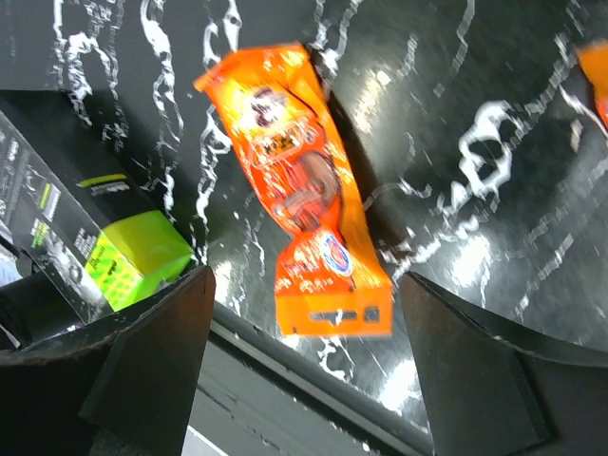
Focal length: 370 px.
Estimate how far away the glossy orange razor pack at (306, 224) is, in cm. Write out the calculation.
Actual size ≈ 16.1 cm
Endpoints: (245, 49), (345, 334)
Size in pixels = √((345 - 245)² + (334 - 49)²) = 302 px
Depth = focal length × actual size / size in pixels = 370 × 16.1 / 302 = 19.7 cm
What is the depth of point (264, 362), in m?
0.31
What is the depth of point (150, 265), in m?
0.26
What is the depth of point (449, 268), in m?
0.20
